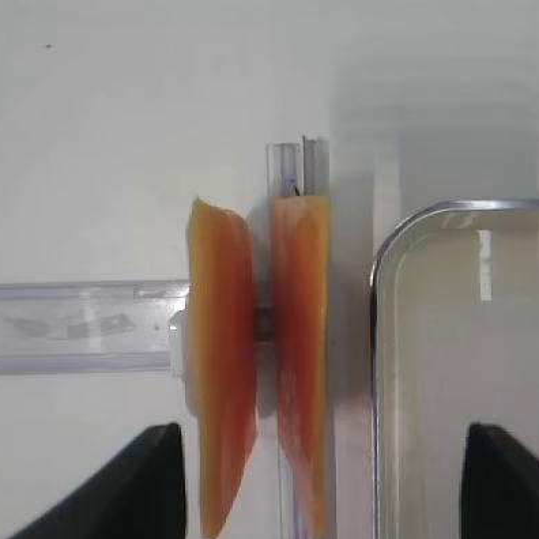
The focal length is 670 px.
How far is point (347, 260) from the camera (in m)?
0.25
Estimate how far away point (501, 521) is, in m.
0.10
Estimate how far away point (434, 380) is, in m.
0.26
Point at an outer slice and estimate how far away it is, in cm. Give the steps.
Location: (219, 334)
Endpoints: (216, 206), (227, 518)
Apparent size = √((227 − 216)² + (518 − 206)²) = 312 px
Actual size ≈ 8.0 cm
Distance = focal length × actual size ÷ apparent size = 670 × 8.0 ÷ 312 = 17.2 cm
